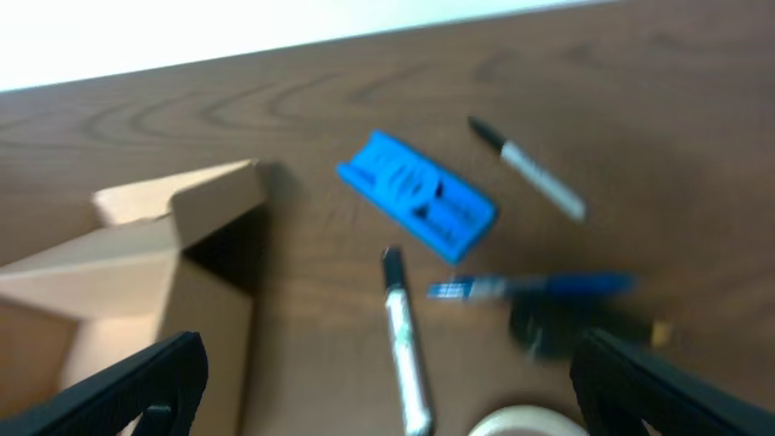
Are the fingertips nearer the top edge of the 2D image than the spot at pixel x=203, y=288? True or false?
False.
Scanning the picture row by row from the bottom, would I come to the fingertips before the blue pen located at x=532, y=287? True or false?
True.
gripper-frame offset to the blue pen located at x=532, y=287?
10.7 cm right, 9.4 cm down, 16.7 cm forward.
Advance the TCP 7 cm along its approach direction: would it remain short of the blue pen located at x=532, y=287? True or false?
True.
